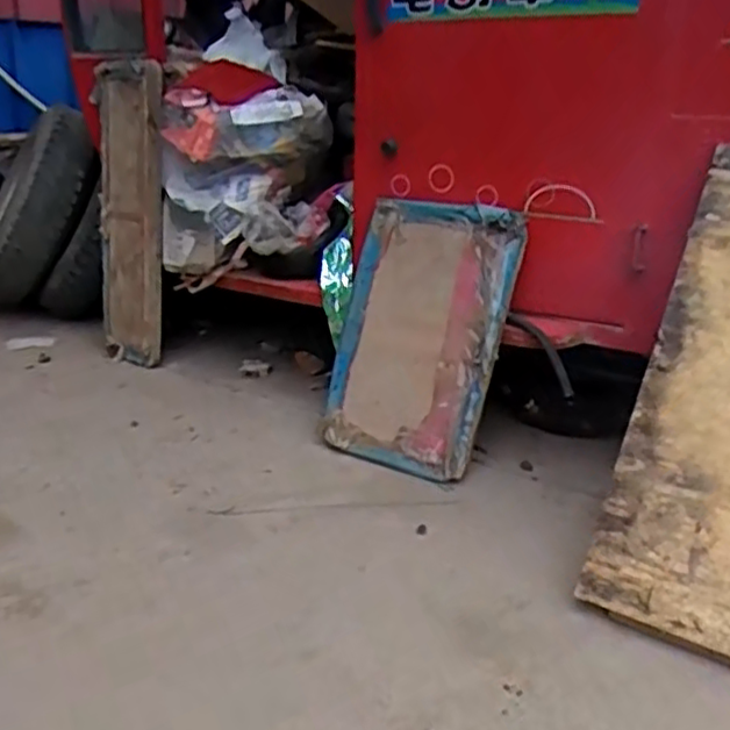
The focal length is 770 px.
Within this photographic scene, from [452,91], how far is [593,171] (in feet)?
0.829

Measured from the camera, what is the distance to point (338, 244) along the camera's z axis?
4.857 ft

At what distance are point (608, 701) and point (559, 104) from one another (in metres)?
0.822

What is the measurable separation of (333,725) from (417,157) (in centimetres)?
86.1

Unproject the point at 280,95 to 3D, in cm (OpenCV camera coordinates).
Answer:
(-15.6, -49.7, 142.1)

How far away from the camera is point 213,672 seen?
2.947 feet

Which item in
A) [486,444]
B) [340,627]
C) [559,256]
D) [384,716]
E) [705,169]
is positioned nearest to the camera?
[384,716]

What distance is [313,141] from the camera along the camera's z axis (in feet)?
4.874

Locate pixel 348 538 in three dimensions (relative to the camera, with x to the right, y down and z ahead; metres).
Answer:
(-0.025, 0.257, 1.140)

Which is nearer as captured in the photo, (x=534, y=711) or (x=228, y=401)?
(x=534, y=711)

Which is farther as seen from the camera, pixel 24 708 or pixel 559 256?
pixel 559 256

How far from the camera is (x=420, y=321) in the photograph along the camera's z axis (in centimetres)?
133.5

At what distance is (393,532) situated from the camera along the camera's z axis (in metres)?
1.157

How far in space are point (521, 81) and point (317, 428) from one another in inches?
26.96

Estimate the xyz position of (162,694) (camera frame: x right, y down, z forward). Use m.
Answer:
(-0.228, 0.371, 0.866)

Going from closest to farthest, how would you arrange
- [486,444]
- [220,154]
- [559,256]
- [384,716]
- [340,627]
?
[384,716]
[340,627]
[559,256]
[486,444]
[220,154]

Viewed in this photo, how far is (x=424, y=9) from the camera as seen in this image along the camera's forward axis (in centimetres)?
117.7

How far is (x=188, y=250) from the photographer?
1.713 metres

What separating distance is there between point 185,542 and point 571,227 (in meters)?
0.749

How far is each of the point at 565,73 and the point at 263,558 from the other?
2.729 ft

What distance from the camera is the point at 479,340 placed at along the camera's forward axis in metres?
1.257

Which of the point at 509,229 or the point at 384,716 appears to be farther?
the point at 509,229

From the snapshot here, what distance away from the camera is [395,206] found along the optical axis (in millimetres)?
1333
